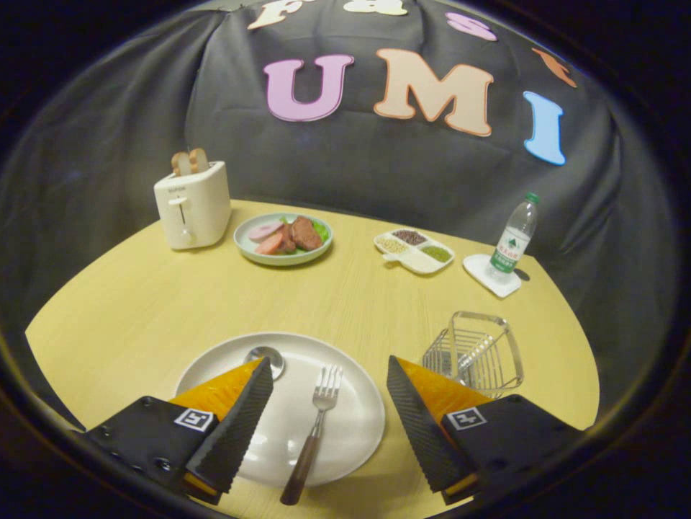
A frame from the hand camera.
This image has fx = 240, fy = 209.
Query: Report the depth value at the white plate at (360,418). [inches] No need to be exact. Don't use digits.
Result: Seven inches.
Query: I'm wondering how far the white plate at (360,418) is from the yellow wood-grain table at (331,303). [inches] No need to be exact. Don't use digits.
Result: Eight inches.
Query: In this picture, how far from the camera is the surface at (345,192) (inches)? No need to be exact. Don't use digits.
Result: Twenty-nine inches.
